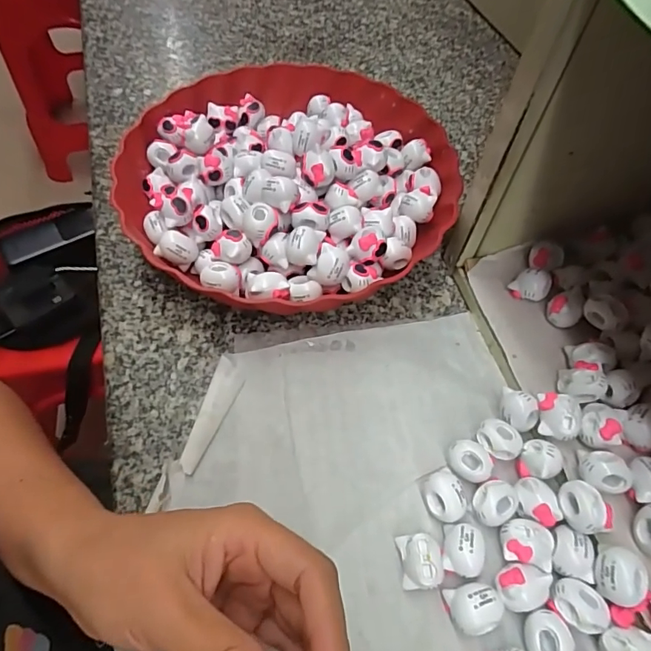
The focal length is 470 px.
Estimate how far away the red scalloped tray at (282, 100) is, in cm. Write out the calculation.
Endpoints: (111, 188), (463, 188)
True span ≈ 26.6 cm
Apparent span = 463 - 111 = 352 px
Depth = focal length · true span / apparent span = 470 · 26.6 / 352 = 35.5 cm
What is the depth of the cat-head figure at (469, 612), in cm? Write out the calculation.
Endpoints: (466, 583), (486, 633)
True span ≈ 2.6 cm
Apparent span = √((486 - 466)² + (633 - 583)²) = 54 px
Depth = focal length · true span / apparent span = 470 · 2.6 / 54 = 22.6 cm
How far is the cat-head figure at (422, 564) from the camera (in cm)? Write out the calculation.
Endpoints: (417, 533), (427, 589)
True span ≈ 2.9 cm
Apparent span = √((427 - 417)² + (589 - 533)²) = 57 px
Depth = focal length · true span / apparent span = 470 · 2.9 / 57 = 23.9 cm
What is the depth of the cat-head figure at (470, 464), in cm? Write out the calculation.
Endpoints: (447, 461), (493, 461)
True span ≈ 2.5 cm
Apparent span = 493 - 447 = 46 px
Depth = focal length · true span / apparent span = 470 · 2.5 / 46 = 25.5 cm
